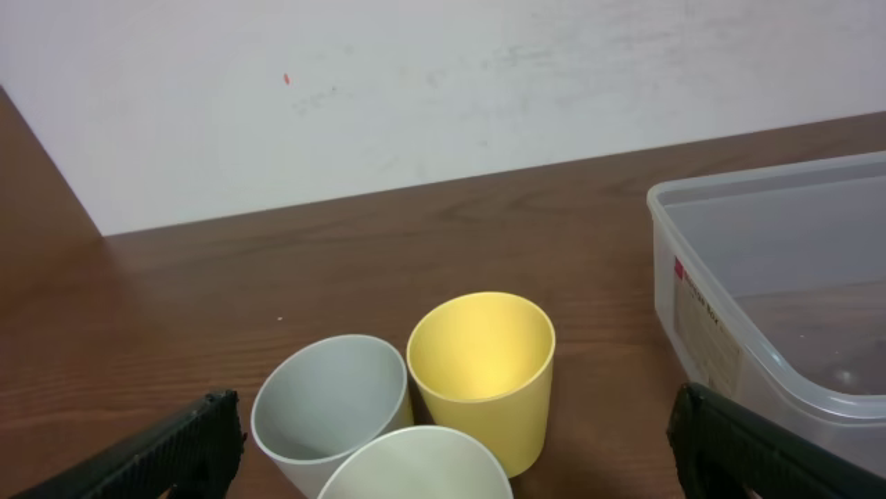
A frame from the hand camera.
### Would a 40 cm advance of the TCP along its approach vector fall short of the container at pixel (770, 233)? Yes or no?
no

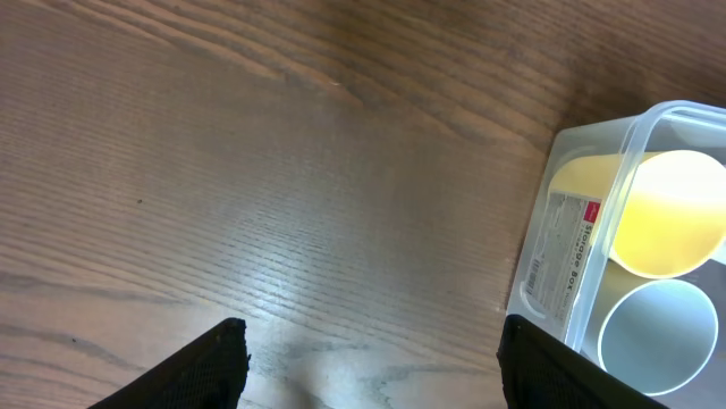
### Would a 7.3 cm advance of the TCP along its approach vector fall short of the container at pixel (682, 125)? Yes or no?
yes

